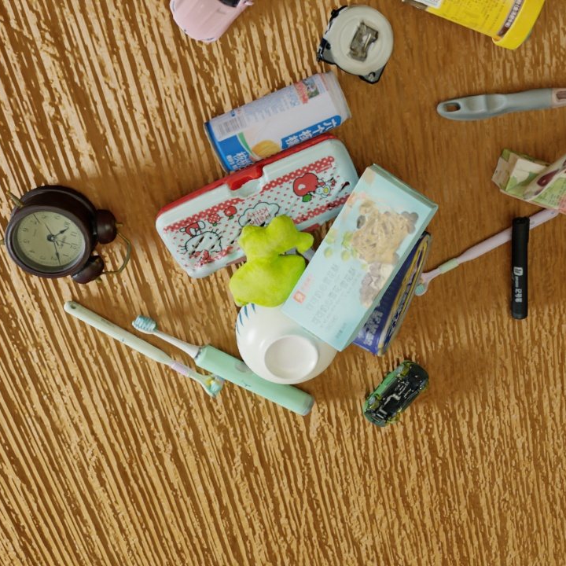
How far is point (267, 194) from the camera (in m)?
0.695
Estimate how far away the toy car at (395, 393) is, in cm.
86.0
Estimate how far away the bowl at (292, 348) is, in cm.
78.5
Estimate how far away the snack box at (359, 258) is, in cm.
70.9
